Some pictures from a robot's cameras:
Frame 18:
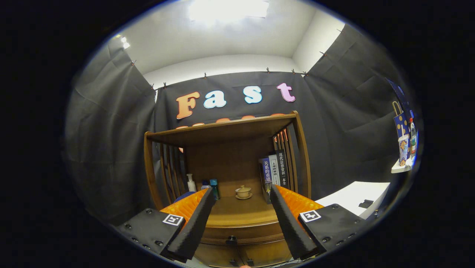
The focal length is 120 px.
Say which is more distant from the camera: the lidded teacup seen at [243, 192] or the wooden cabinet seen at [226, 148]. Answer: Of the lidded teacup seen at [243, 192] and the wooden cabinet seen at [226, 148], the one farther from the camera is the wooden cabinet.
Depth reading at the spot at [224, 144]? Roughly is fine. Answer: Seen from the camera, the spot at [224, 144] lies at a depth of 85 cm.
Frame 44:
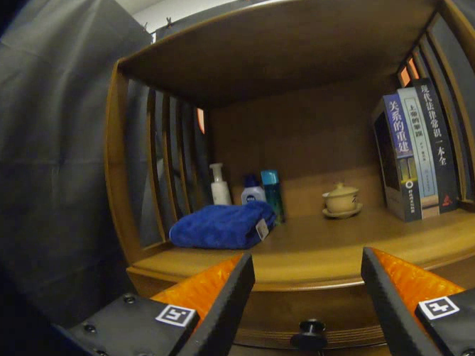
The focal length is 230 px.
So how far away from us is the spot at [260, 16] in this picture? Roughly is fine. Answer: Along the camera's viewing axis, the spot at [260, 16] is 27 cm out.
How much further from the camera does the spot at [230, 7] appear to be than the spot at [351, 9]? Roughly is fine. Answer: Relative to the spot at [351, 9], the spot at [230, 7] is further back by 93 cm.
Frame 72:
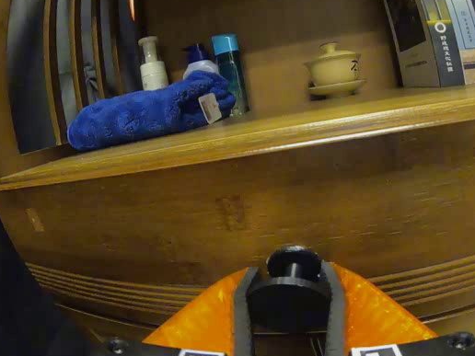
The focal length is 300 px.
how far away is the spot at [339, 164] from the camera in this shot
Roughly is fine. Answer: The spot at [339, 164] lies at roughly 12 cm from the camera.
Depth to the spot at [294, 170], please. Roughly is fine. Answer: From the viewpoint of this photo, the spot at [294, 170] is 13 cm away.
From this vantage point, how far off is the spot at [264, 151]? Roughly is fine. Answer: The spot at [264, 151] appears at a camera distance of 13 cm.
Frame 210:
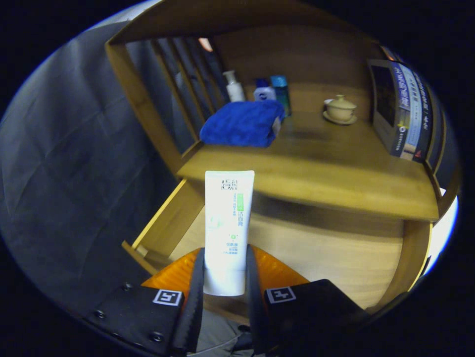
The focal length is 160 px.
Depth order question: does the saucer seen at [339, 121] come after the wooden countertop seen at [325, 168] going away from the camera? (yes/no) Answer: Yes.
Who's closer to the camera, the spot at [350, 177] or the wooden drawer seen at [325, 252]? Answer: Comparing the spot at [350, 177] and the wooden drawer seen at [325, 252], the smaller distance from the camera belongs to the spot at [350, 177].
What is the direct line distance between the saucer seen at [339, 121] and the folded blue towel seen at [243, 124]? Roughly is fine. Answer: The distance from the saucer seen at [339, 121] to the folded blue towel seen at [243, 124] is 29 cm.
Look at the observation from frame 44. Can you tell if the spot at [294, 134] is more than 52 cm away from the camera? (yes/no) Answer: Yes.
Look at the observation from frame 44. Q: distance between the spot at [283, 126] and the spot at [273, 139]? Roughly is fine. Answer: The direct distance between the spot at [283, 126] and the spot at [273, 139] works out to 5 cm.
